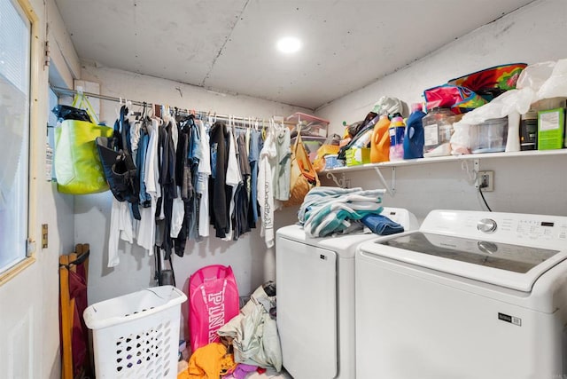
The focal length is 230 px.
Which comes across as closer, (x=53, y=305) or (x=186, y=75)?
(x=53, y=305)

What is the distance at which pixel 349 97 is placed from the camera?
2412mm

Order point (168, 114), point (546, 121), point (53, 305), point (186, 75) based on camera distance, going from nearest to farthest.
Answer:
point (546, 121)
point (53, 305)
point (168, 114)
point (186, 75)

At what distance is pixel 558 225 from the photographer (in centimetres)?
102

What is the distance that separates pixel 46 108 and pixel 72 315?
47.7 inches

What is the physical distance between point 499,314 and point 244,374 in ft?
5.41

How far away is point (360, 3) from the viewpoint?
1262 mm

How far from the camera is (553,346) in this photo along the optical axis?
62 cm

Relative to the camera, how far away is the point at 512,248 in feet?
3.29

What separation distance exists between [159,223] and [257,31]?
1.48m

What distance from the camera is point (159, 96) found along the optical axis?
79.4 inches

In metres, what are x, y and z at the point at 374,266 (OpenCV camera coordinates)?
(0.41, 0.35, 1.05)

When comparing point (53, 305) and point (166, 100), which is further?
point (166, 100)

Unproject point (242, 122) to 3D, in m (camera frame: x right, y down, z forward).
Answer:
(-0.36, -0.59, 2.02)

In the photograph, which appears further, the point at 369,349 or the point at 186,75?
the point at 186,75

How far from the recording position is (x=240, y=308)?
2221 millimetres

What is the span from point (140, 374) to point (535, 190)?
2.48 metres

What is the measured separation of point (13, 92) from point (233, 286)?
1.82m

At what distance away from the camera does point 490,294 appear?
28.0 inches

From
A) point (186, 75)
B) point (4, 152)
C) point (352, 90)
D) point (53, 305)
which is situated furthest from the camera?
point (352, 90)

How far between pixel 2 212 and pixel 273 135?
63.2 inches

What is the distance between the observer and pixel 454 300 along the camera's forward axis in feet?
2.57

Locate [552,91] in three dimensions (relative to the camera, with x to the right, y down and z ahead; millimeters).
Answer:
(1118, -405, 961)
